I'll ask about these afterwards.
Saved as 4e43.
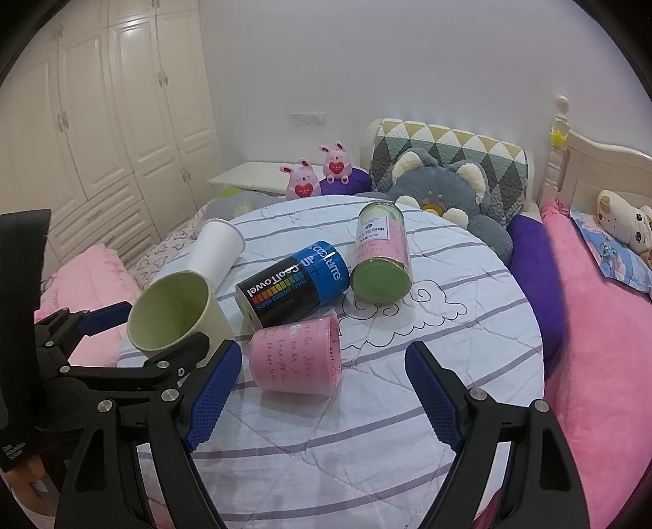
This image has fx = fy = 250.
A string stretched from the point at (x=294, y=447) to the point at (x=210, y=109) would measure 2176 mm.
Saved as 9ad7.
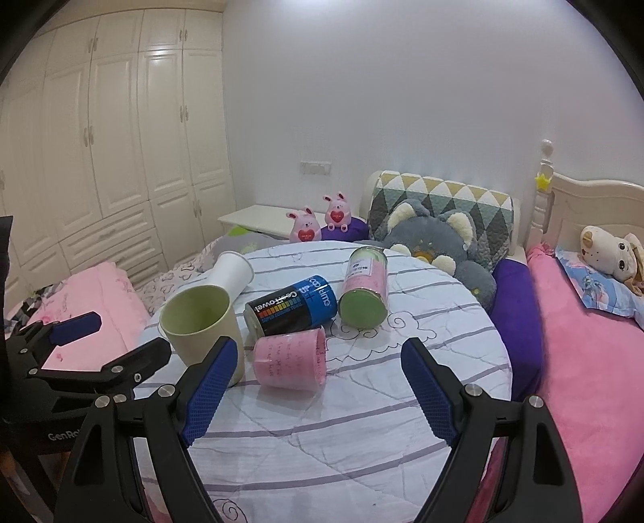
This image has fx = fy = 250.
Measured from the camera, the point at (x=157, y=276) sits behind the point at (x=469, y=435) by 1625 mm.
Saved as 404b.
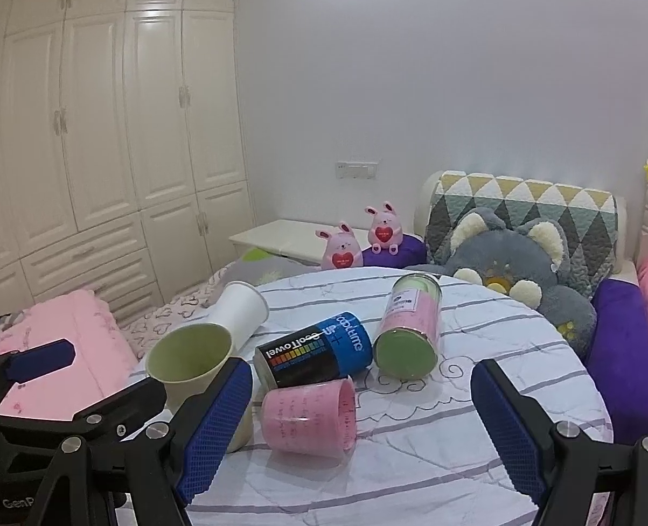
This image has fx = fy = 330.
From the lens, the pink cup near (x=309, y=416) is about 230 mm away.
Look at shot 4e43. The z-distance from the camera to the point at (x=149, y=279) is 1050 mm.
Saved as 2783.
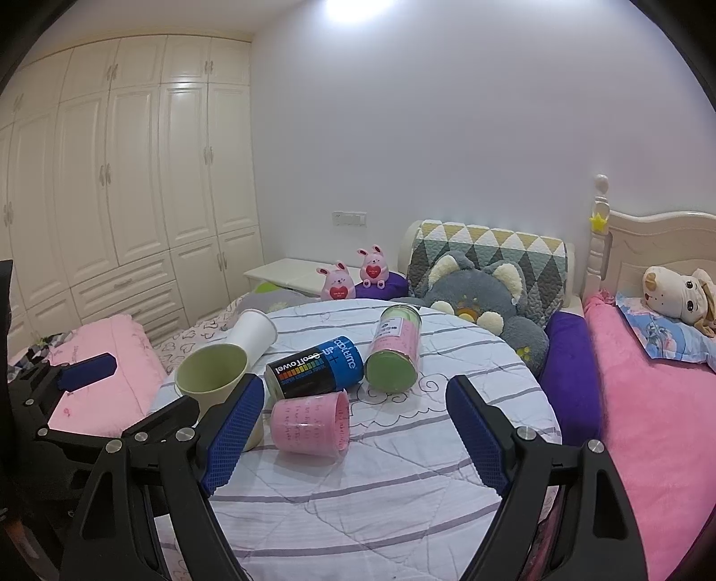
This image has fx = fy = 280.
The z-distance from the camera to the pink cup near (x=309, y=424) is 230 mm.
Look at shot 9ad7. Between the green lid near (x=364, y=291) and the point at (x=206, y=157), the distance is 1978 mm.
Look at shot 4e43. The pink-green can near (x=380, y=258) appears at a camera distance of 237 mm.
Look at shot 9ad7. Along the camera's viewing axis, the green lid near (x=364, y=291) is 299 mm out.
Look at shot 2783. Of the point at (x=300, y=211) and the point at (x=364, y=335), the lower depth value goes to the point at (x=364, y=335).
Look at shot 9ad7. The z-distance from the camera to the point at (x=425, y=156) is 1018 mm.
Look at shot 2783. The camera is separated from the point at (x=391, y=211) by 1345 mm.
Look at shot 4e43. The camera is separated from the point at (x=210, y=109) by 1511 mm.
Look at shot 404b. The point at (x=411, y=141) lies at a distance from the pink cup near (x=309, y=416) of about 1272 mm.
